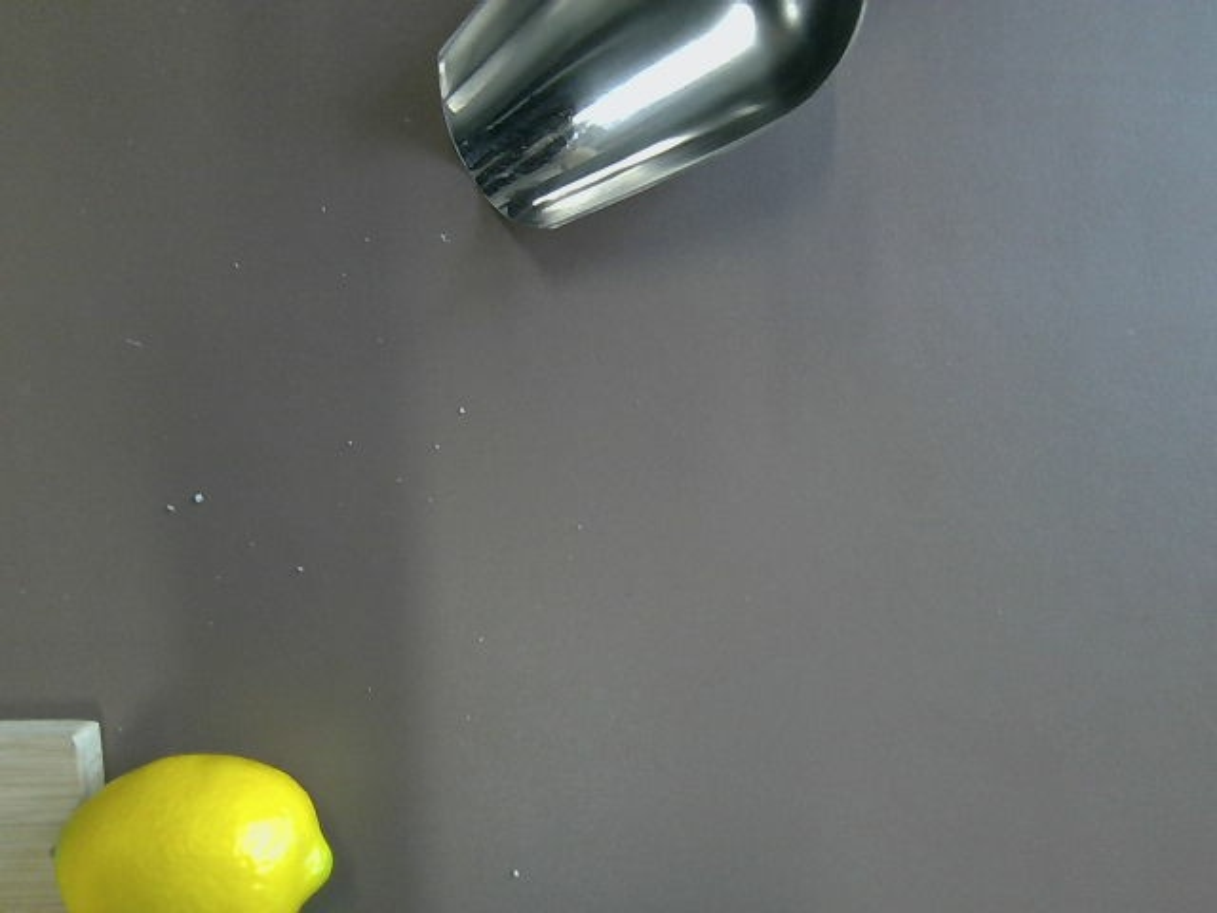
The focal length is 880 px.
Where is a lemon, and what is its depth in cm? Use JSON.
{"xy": [193, 832], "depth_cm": 28.6}
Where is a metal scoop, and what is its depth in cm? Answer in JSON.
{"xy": [580, 103], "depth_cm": 29.5}
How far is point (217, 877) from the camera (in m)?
0.282
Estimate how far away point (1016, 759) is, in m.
0.347
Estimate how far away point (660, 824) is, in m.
0.346
